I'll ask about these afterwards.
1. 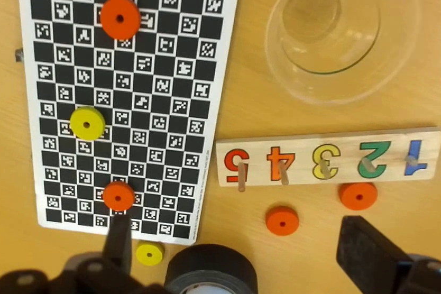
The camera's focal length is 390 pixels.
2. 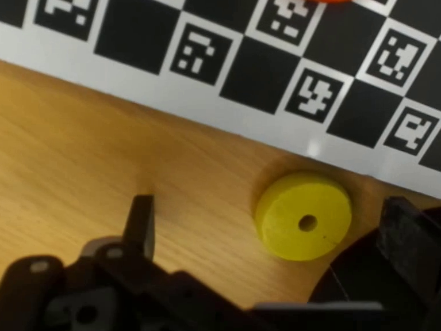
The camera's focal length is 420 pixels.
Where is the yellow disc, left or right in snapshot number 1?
left
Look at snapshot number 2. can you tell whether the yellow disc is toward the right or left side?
right
